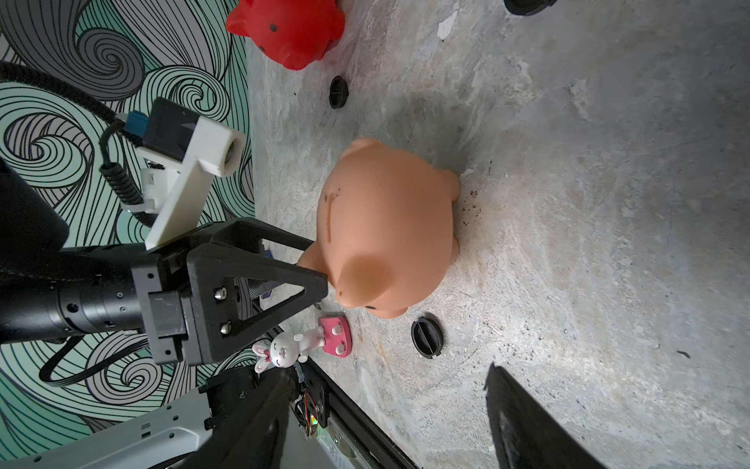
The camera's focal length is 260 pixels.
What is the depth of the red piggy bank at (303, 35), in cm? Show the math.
Actual size ≈ 11.6 cm
Endpoints: (239, 35), (341, 35)
Apparent size = 341 - 239 = 102 px
Distance = focal length * actual size / apparent size = 260 * 11.6 / 102 = 29.6 cm
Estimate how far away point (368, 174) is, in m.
0.166
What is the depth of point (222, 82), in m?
0.621
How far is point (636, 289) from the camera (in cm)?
14.4
